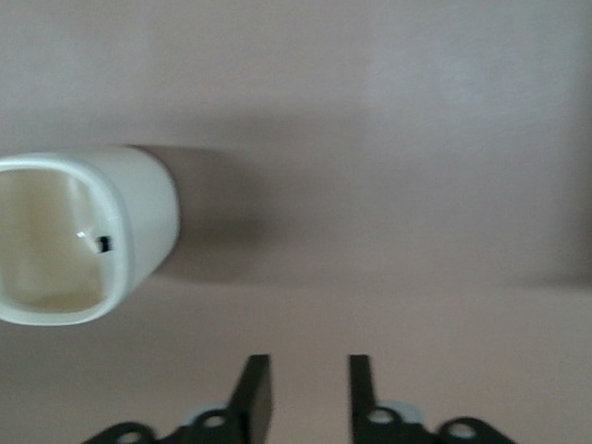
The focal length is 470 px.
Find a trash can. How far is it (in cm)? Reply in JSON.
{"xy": [40, 268], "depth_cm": 38.2}
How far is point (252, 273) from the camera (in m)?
0.492
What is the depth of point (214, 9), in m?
0.433
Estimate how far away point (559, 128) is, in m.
0.446
